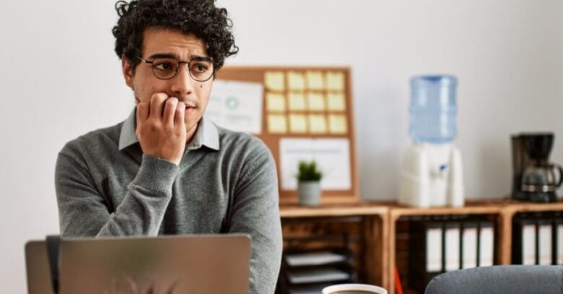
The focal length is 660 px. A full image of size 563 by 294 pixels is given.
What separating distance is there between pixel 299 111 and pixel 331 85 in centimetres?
18

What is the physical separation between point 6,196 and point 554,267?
2048 mm

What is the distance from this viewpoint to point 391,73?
2929 millimetres

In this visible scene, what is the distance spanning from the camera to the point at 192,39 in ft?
4.91

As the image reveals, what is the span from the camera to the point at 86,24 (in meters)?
2.67

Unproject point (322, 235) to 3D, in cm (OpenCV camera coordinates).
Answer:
(17, 38, 283)

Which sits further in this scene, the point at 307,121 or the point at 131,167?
the point at 307,121

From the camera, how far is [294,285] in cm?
265

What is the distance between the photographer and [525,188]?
280 centimetres

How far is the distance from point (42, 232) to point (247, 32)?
117 centimetres

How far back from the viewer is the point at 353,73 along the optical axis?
2901 millimetres

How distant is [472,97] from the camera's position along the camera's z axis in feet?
9.92

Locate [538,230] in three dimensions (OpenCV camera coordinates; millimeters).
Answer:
(1047, 342, 2714)

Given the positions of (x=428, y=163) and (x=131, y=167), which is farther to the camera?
(x=428, y=163)

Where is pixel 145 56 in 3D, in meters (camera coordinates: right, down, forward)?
(-0.31, -0.20, 1.49)

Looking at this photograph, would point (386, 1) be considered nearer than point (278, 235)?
No

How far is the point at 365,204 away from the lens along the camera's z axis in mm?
2755

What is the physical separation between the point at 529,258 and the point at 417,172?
1.93ft

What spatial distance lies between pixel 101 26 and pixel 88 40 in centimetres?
8

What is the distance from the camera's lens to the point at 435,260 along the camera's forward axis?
8.80 ft

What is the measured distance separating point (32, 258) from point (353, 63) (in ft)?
7.32
